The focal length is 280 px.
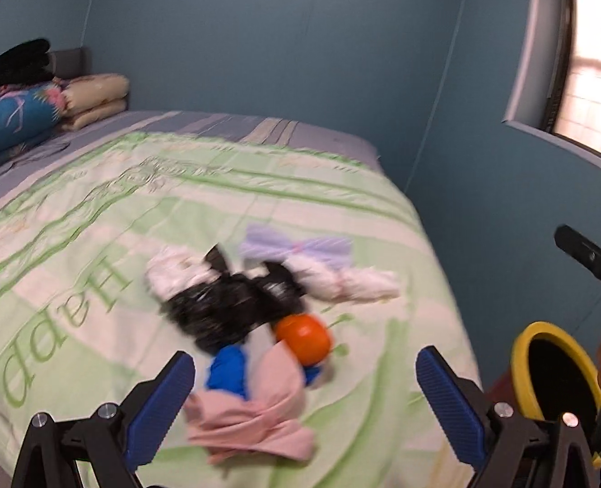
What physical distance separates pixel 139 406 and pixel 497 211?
100.7cm

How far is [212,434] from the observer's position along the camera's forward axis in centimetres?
13.2

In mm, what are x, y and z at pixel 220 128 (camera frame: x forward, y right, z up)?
(1180, -371, 543)

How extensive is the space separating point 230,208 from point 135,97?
6.085 feet

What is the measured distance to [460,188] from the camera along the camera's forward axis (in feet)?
3.404

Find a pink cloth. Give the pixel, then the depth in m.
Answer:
(255, 419), 0.154 m

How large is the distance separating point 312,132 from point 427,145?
28.20 inches

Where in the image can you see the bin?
(530, 342)

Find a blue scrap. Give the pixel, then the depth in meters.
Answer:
[227,369], 0.193 meters

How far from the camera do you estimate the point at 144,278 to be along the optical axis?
0.972ft

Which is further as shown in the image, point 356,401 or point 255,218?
point 255,218

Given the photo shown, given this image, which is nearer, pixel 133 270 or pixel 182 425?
pixel 182 425

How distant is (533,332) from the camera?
0.286m

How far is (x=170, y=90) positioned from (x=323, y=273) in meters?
1.898

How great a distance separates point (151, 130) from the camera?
1078 mm

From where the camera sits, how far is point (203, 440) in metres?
0.128

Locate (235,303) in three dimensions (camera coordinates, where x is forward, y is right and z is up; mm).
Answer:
(217, -53, -48)

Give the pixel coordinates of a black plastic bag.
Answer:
(232, 310)

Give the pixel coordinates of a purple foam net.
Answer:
(296, 248)

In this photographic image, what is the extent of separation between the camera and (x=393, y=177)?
1.726 meters

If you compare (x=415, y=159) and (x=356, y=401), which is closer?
(x=356, y=401)

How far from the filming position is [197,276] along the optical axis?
253 mm
